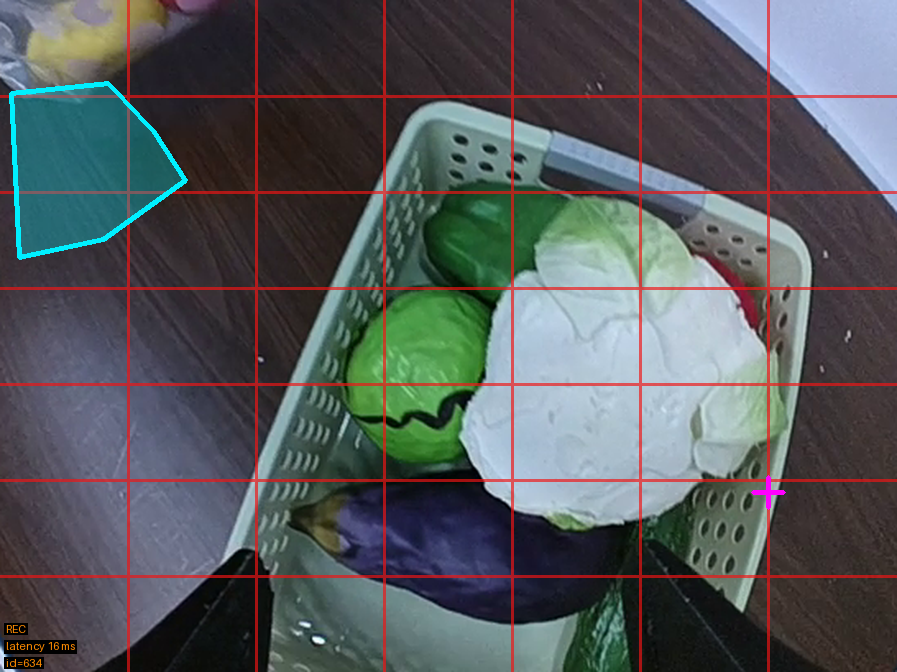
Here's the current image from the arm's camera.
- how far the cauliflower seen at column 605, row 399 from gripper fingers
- ~102 mm
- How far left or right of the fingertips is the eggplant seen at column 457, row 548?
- 5 mm right
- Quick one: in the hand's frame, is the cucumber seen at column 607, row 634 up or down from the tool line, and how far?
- 155 mm down
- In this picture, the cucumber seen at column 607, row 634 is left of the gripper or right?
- right
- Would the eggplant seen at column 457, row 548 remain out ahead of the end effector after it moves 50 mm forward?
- yes
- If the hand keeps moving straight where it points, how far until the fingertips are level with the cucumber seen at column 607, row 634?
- ~71 mm
